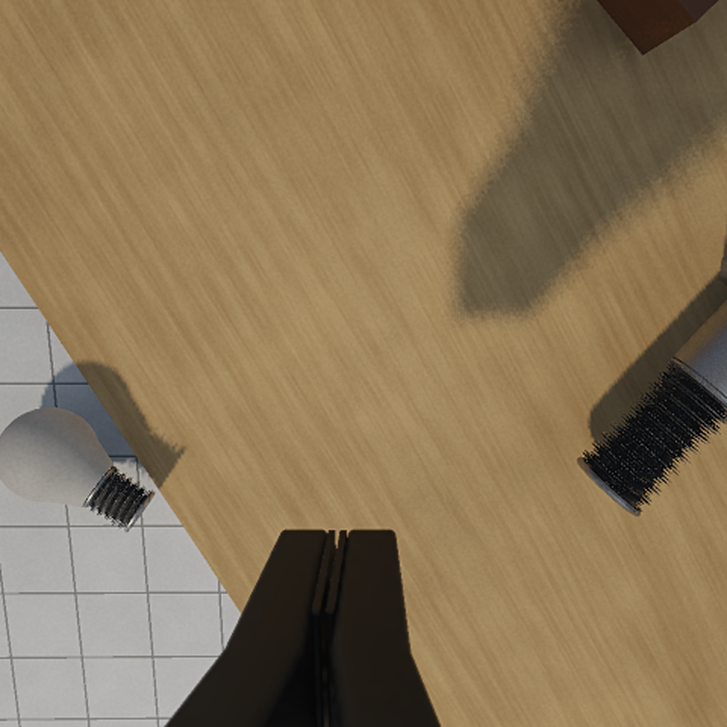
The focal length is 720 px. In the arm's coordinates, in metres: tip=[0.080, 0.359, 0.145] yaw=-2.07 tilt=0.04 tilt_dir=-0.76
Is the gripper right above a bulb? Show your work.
Bulb: pixel (65, 467)
Going straight down, the gripper lands at: (360, 450)
Error right in the image ≈ -0.067 m
Error up in the image ≈ 0.003 m
Image right, in the arm's axes = (cos(yaw), sin(yaw)) = (cos(-2.07), sin(-2.07)) = (-0.479, -0.878)
Image up, in the arm's axes = (-sin(yaw), cos(yaw)) = (0.878, -0.479)
Move = error right × image right + error up × image up = -0.067 × (-0.479, -0.878) + 0.003 × (0.878, -0.479) = (0.035, 0.057) m
Target = tip + move = (0.080, 0.359) + (0.035, 0.057) = (0.115, 0.416) m
Length of the move = √(0.035² + 0.057²) = 0.067 m
Lined up (within 0.02 m)? 0.067 ≥ 0.02, so no
